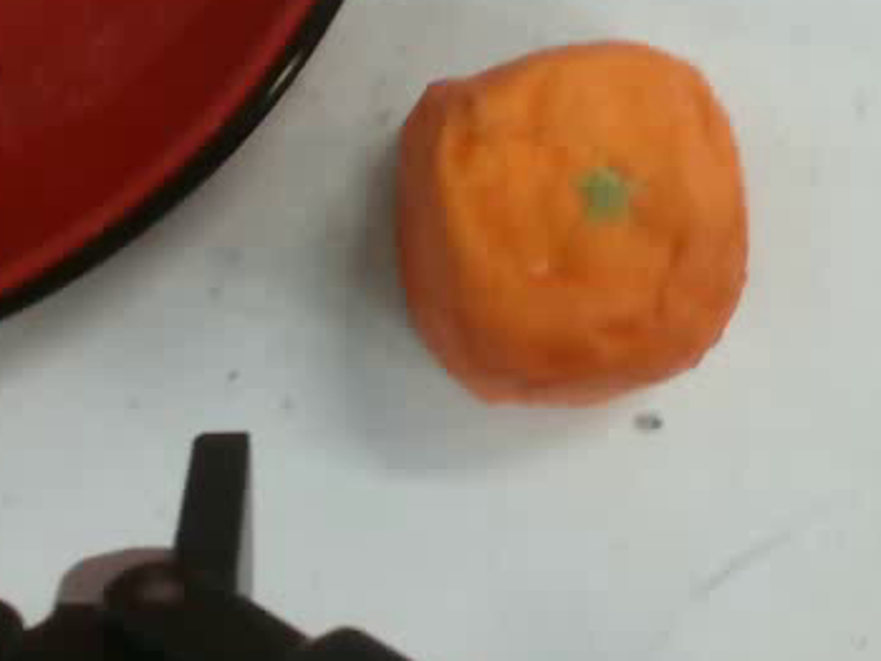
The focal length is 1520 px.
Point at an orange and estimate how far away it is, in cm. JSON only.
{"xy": [569, 175], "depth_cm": 22.9}
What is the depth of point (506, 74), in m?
0.24
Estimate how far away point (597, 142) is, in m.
0.23
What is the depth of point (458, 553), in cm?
27.2
